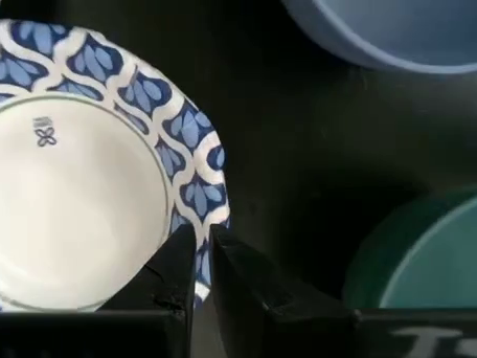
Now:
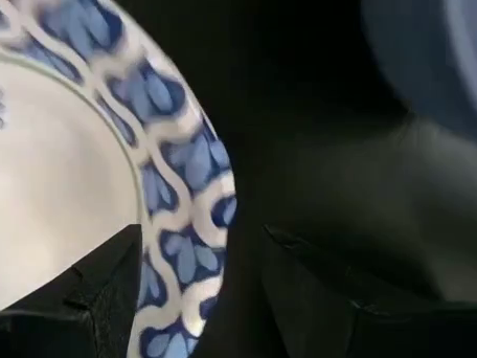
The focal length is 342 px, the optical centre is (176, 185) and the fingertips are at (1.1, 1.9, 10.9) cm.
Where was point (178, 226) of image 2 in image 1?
[189, 179]
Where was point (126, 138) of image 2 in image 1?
[141, 130]
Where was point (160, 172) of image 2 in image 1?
[168, 144]
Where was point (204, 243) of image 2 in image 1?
[208, 183]
